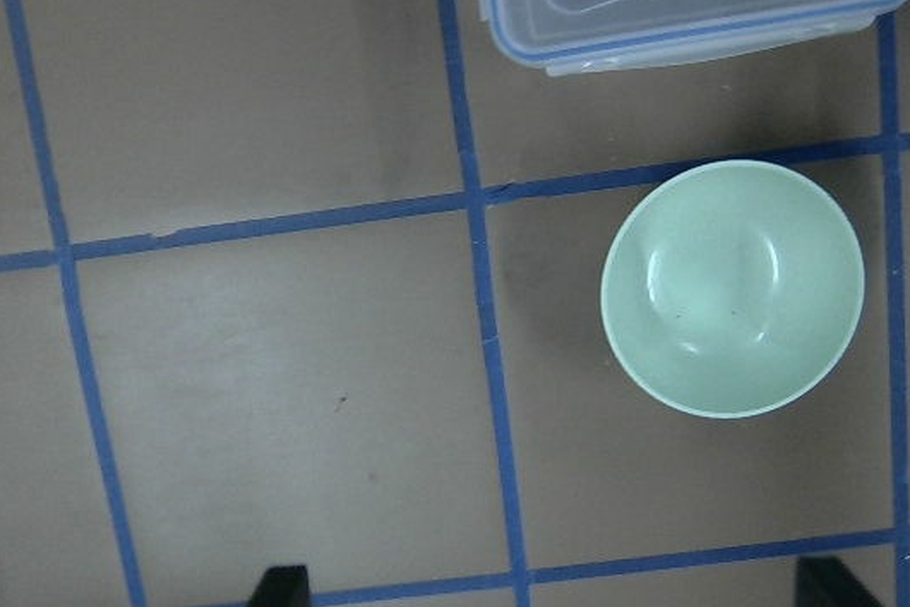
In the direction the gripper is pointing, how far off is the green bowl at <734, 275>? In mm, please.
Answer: 306 millimeters
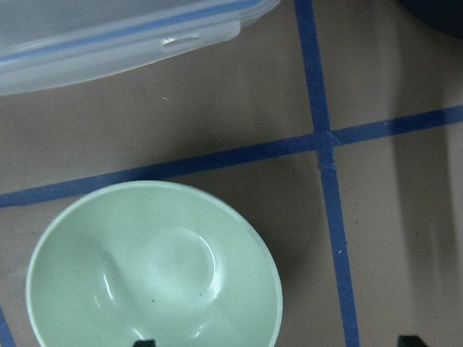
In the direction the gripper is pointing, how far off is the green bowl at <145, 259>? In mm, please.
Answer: 98 millimeters
